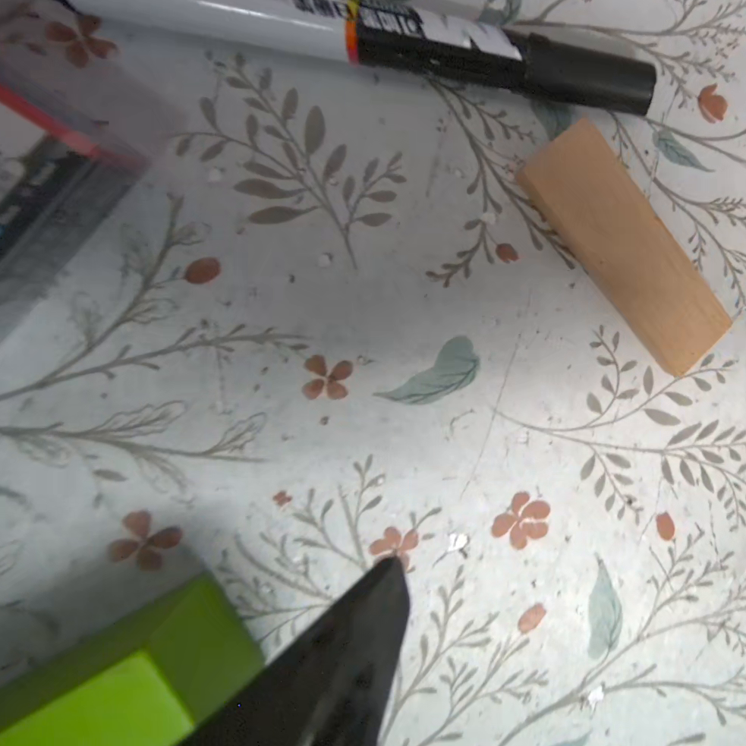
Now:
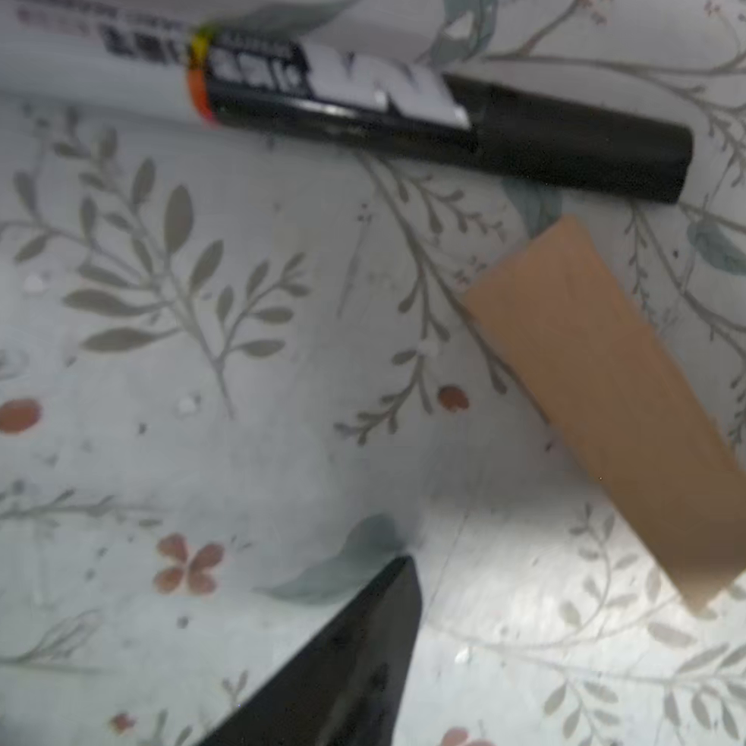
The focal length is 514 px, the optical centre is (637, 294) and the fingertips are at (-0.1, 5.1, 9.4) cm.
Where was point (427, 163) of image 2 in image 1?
[487, 89]
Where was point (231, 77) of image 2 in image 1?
[374, 26]
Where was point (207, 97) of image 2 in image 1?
[356, 40]
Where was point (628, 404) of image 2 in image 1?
[630, 239]
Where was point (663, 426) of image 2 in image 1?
[652, 253]
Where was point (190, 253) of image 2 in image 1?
[323, 153]
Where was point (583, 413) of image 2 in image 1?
[602, 245]
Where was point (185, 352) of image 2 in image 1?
[321, 223]
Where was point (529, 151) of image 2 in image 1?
[556, 78]
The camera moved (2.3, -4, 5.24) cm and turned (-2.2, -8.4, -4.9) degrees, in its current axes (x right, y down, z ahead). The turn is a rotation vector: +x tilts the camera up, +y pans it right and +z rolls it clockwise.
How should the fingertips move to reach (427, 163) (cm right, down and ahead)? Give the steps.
In image 1: (487, 89)
Lens distortion: small
Without the rotation = (487, 89) rotated by (2.2, 8.4, 4.9) degrees = (583, 63)
Parallax in x = 583 - 427 = 156 px
Pixels from centre = 583 - 637 = -54 px
Depth = (focal length * move right - pixels from centre * move ahead) / parallax = (514 * 2.3 - (-54) * 5.24) / 156 = (1182.2 - (-282.96)) / 156 = 1465.16 / 156 = 9.4 cm
Right of the camera ≈ -3.8 cm
Down from the camera ≈ -2.2 cm
From the fingertips = (right, down, depth) - fingertips = (-3.8, -2.2, 9.4) - (-0.1, 5.1, 9.4) = (-3.7, -7.3, 0.0) cm
Is that point where the fingertips would close? no
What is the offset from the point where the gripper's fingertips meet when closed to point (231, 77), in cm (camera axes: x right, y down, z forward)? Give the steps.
In image 1: (374, 26)
Lens distortion: small
Without the rotation = (374, 26) rotated by (2.2, 8.4, 4.9) degrees = (482, -1)
Parallax in x = 482 - 231 = 251 px
Pixels from centre = 482 - 637 = -155 px
Depth = (focal length * move right - pixels from centre * move ahead) / parallax = (514 * 2.3 - (-155) * 5.24) / 251 = (1182.2 - (-812.2)) / 251 = 1994.4 / 251 = 7.9 cm
Right of the camera ≈ -6.3 cm
Down from the camera ≈ -3.1 cm
From the fingertips = (right, down, depth) - fingertips = (-6.3, -3.1, 7.9) - (-0.1, 5.1, 9.4) = (-6.2, -8.2, -1.5) cm
Is that point where the fingertips would close? no
